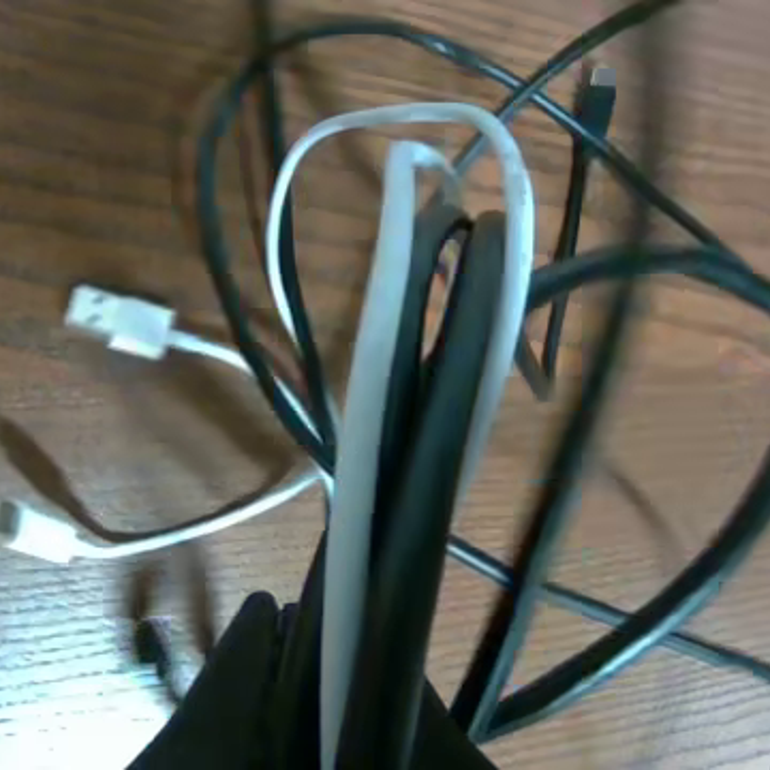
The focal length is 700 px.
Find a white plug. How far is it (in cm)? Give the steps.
Position in the image: (129, 321)
Edges: (69, 308), (170, 337)
Apparent size = sqrt((170 - 69)**2 + (337 - 308)**2) = 105 px
Physical size ~ 2.7 cm
Distance = focal length * physical size / apparent size = 700 * 2.7 / 105 = 18.0 cm
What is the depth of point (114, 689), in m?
0.19
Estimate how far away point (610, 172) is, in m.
0.25
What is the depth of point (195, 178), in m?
0.20
